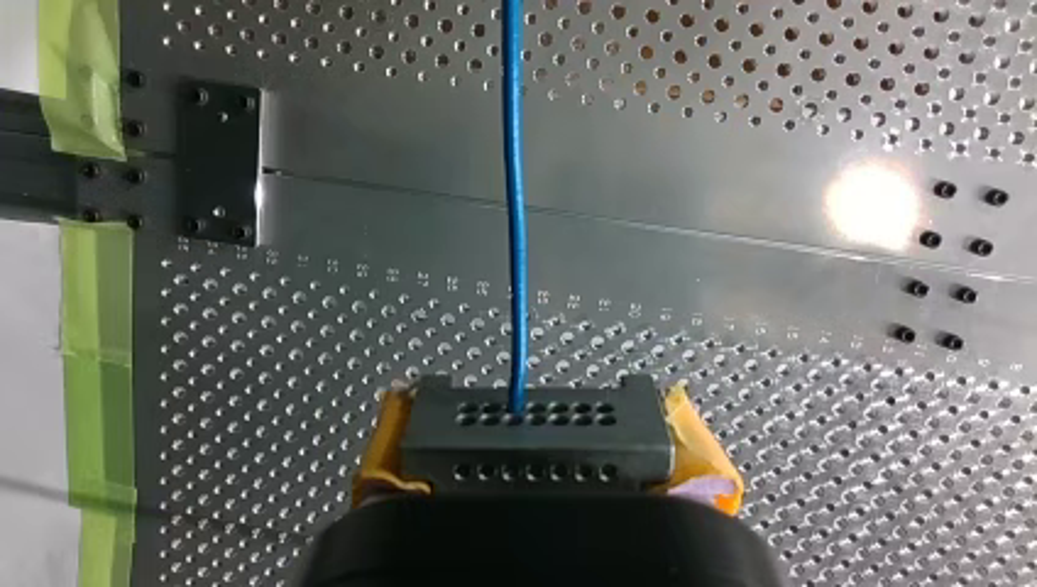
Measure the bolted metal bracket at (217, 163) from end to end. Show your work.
Actual size ≈ 9.7 cm
Edges: (216, 240), (219, 83)
Size in pixels = √((219 − 216)² + (240 − 83)²) = 157 px
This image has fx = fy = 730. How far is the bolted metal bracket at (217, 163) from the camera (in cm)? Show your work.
Depth = focal length × actual size / size in pixels = 730 × 9.7 / 157 = 45.1 cm
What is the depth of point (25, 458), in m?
0.538
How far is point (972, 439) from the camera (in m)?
0.478
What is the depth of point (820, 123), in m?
0.436
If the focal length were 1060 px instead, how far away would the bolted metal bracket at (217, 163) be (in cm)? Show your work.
Depth = focal length × actual size / size in pixels = 1060 × 9.7 / 157 = 65.5 cm
